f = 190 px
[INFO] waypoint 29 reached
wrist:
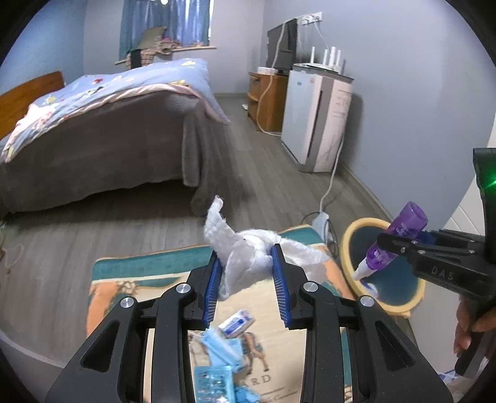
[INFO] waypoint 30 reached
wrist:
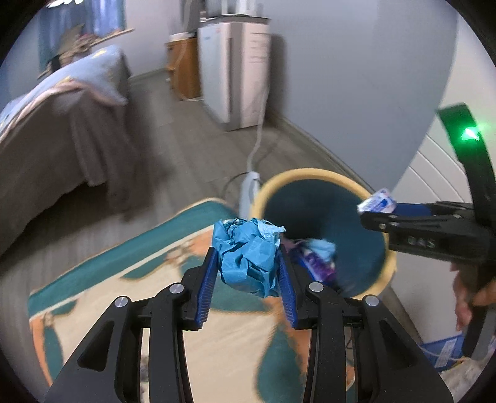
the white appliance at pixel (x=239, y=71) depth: 28in.
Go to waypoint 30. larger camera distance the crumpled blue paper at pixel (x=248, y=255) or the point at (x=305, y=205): The point at (x=305, y=205).
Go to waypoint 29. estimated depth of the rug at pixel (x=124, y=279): 12in.
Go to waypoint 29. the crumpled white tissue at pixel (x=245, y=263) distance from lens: 4in.
